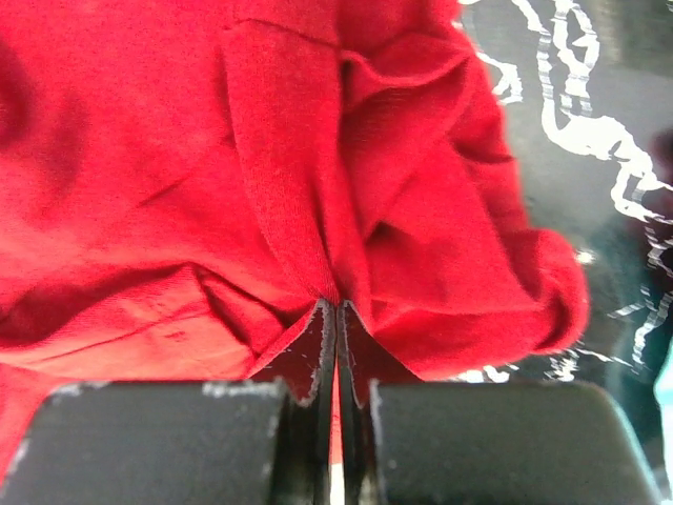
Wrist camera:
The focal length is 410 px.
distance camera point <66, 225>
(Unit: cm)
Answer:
13.2 cm
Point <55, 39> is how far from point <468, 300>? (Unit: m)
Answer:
0.148 m
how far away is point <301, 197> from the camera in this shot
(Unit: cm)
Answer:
12.3 cm
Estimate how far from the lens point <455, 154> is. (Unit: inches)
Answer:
4.9 in
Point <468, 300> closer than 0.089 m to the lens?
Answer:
No
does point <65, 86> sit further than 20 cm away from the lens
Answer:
No
